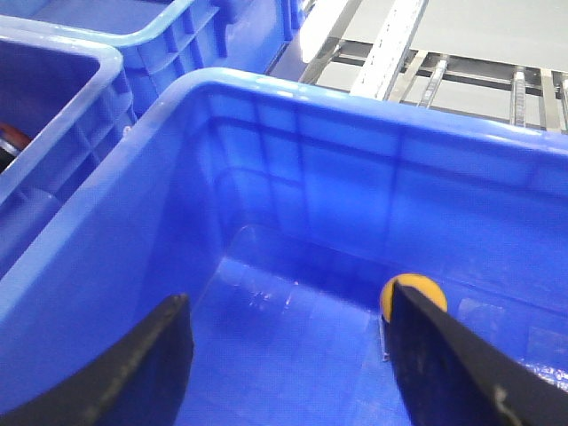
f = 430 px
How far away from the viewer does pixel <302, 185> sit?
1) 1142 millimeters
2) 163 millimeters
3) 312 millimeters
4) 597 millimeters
3) 312 millimeters
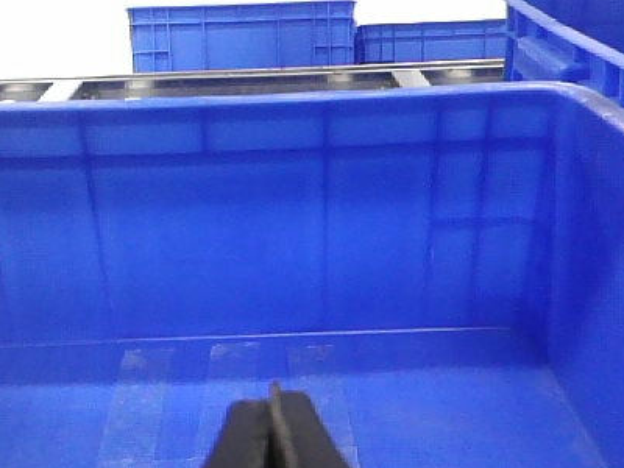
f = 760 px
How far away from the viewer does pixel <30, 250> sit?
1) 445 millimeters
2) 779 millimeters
1) 445 millimeters
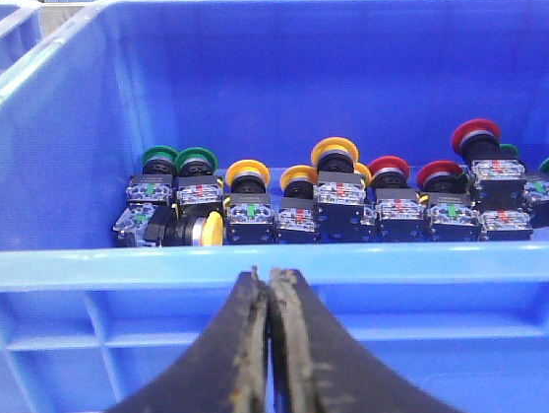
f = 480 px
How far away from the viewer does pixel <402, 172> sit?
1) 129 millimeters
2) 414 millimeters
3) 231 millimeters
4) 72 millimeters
2) 414 millimeters
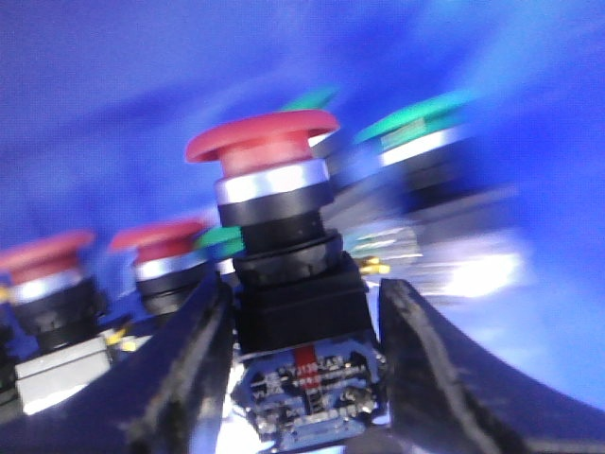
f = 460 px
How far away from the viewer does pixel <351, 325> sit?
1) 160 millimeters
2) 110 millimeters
2) 110 millimeters
